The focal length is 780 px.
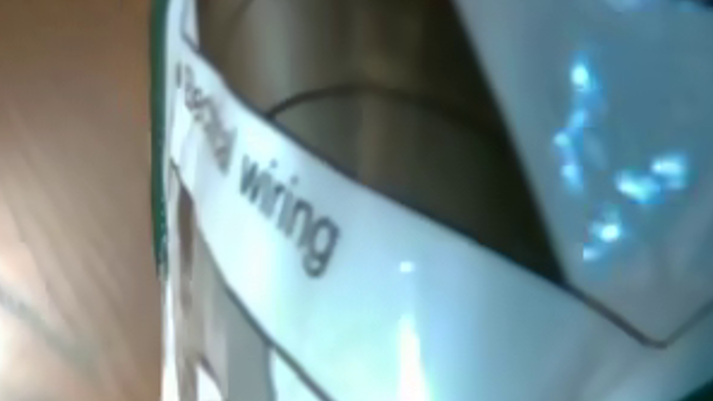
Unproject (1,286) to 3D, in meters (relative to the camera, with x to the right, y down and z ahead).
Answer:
(-0.160, 0.038, 0.334)

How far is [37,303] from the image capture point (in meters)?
0.335

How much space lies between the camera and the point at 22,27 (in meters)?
0.340

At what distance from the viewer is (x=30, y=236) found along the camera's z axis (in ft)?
1.103

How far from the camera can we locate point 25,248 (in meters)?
0.336

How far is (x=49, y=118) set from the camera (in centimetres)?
34.0

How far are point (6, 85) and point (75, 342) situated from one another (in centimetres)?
11.9

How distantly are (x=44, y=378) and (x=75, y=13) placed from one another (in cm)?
16.4

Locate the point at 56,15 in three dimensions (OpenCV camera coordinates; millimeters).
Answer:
(-133, -82, 342)

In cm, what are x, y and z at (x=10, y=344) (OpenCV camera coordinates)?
(-15.6, 6.4, 33.3)

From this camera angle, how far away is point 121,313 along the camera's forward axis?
1.112 feet

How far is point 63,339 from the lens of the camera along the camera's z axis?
33.6cm

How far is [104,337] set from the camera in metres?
0.338

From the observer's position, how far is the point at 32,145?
1.111ft
